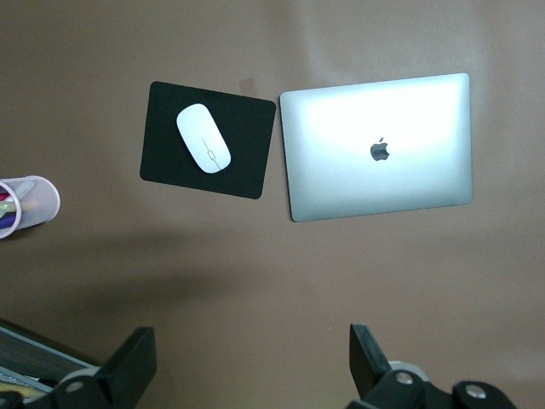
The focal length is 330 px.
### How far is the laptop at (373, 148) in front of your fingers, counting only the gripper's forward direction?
About 38.5 cm.

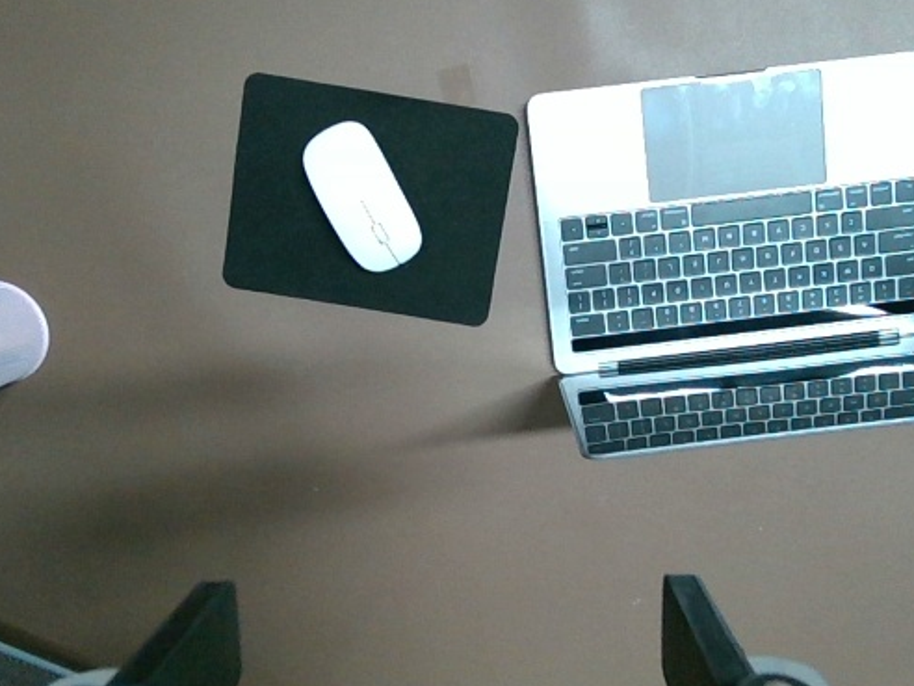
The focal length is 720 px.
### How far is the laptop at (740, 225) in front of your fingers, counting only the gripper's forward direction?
About 38.9 cm.

